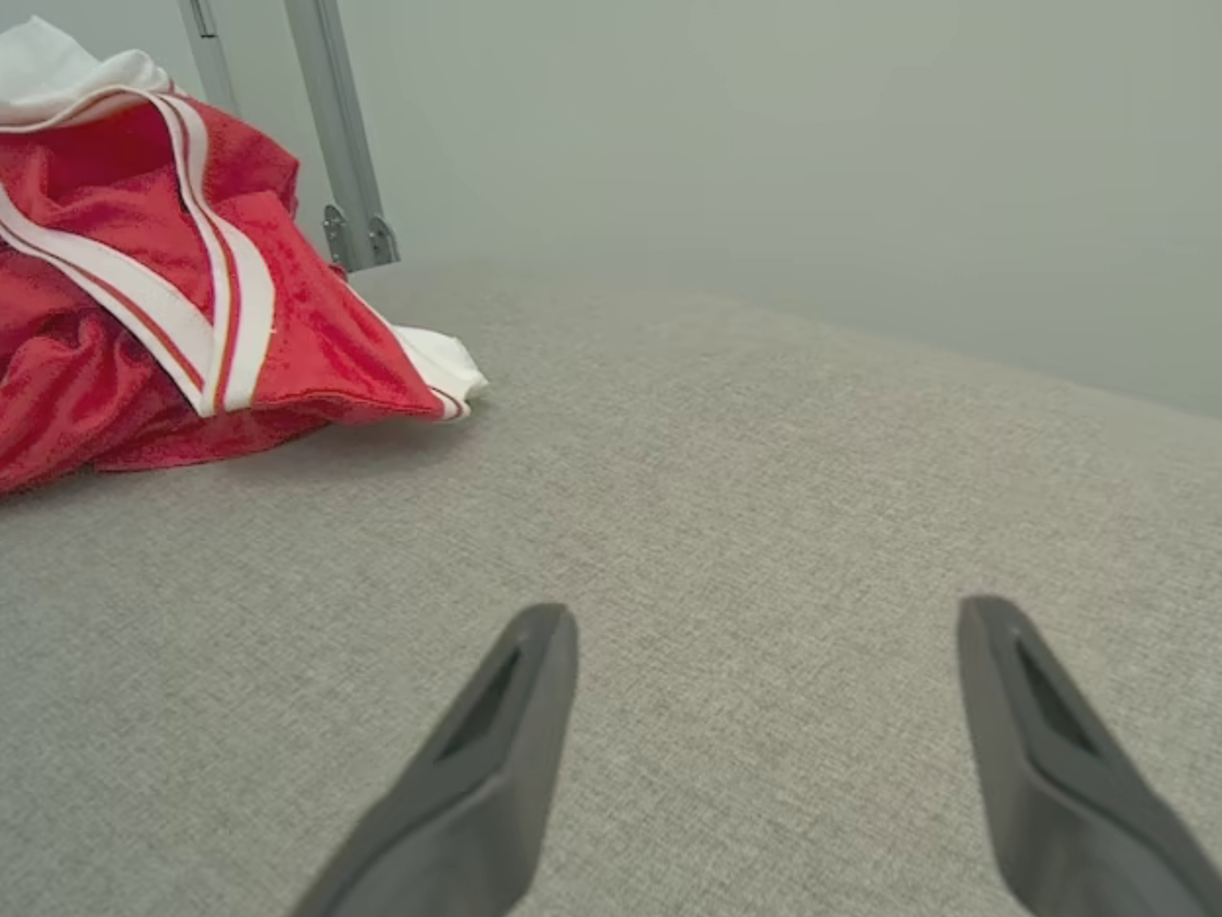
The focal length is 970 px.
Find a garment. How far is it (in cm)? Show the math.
Position in the image: (108, 318)
Edges: (27, 485), (269, 140)
Size in pixels = √((269 − 27)² + (485 − 140)²) = 421 px
Real size ≈ 15.8 cm
Distance from the camera = focal length × real size / size in pixels = 970 × 15.8 / 421 = 36.4 cm
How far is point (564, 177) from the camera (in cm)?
87.5
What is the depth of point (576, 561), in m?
0.294
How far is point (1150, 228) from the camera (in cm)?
62.9
